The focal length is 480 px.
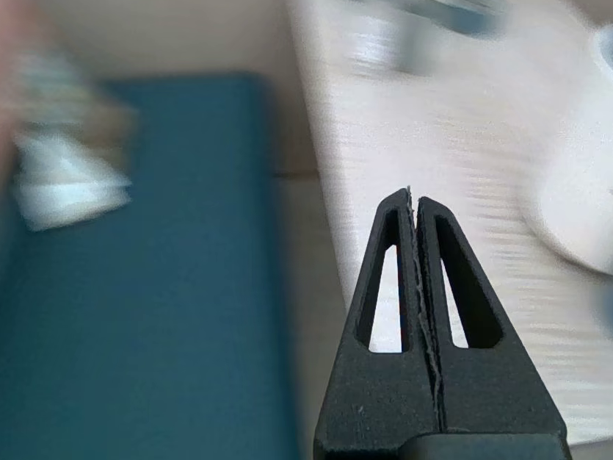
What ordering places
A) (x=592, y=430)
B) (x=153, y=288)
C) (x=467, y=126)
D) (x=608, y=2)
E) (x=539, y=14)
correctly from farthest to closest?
(x=608, y=2) > (x=539, y=14) > (x=153, y=288) > (x=467, y=126) > (x=592, y=430)

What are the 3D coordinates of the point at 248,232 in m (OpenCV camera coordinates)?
(-0.113, 0.006, 0.975)

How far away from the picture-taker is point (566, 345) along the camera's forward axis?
0.495m

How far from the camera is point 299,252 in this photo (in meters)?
1.521

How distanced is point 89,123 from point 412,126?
67.5cm

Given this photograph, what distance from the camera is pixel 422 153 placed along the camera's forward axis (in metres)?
0.710

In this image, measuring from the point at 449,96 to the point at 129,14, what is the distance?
3.020 feet

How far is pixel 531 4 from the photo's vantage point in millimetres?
1064

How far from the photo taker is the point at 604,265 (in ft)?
1.744

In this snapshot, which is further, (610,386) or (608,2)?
(608,2)

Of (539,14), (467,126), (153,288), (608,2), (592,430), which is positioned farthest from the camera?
(608,2)

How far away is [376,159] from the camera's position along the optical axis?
70.1 cm

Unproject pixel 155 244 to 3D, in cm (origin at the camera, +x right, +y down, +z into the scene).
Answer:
(-28.6, 2.8, 95.8)

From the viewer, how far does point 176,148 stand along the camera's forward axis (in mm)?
1150

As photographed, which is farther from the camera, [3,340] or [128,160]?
[128,160]

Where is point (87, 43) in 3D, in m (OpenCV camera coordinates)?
(-0.579, -0.498, 1.351)

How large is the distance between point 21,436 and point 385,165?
64.3 cm

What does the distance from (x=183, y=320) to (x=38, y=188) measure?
42.5cm

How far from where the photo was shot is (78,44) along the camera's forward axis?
53.03 inches

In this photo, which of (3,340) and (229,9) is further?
(229,9)

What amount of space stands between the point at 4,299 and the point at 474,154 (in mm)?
824

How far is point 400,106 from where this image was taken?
79.2cm

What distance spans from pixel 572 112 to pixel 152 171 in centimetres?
86.2
